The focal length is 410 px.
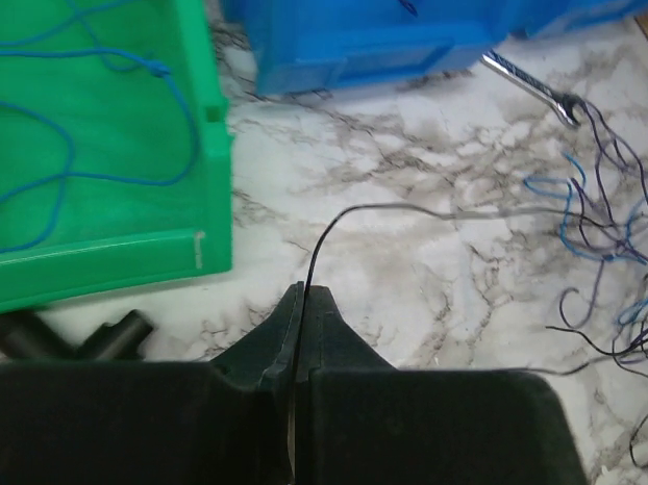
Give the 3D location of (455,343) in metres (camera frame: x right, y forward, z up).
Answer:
(0.087, 0.266, -0.067)

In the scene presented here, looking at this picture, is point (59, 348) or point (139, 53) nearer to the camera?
point (59, 348)

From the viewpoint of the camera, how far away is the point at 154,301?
0.21m

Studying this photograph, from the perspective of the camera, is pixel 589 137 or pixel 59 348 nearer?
pixel 59 348

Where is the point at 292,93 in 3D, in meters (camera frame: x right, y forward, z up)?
(-0.020, 0.253, 0.093)

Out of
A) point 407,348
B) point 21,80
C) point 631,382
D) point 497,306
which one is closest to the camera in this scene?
point 21,80

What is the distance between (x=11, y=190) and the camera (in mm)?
192

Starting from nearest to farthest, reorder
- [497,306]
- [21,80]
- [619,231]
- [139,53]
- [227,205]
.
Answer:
[227,205]
[21,80]
[139,53]
[497,306]
[619,231]

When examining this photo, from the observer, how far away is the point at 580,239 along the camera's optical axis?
12.61 inches

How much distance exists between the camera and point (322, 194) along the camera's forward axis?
250 millimetres

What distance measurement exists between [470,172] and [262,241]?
160mm

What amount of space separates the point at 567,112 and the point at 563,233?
0.10m

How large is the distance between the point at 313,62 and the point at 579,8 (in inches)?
8.27

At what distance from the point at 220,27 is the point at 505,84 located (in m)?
0.22

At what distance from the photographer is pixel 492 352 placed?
276mm

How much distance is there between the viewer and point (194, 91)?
152 millimetres

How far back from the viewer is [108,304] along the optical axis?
20.1cm

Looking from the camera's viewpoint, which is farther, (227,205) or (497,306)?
(497,306)

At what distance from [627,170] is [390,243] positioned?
25.2 centimetres

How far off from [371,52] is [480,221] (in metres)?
0.14

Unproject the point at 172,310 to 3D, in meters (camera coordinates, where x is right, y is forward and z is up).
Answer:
(-0.078, 0.211, -0.035)

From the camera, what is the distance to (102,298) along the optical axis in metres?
0.20

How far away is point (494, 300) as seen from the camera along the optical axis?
0.926 feet
